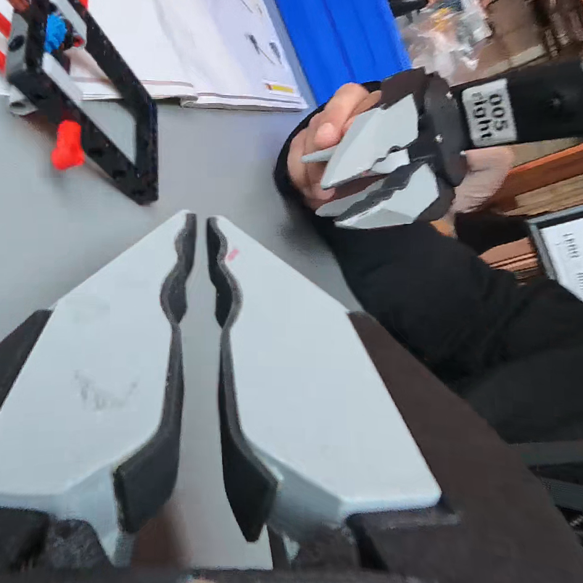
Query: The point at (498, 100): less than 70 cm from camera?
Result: yep
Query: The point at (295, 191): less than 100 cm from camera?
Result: yep
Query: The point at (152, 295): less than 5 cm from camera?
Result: nope
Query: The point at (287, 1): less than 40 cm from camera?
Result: nope
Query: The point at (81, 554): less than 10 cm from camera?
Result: yep
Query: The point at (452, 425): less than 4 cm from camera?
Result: nope
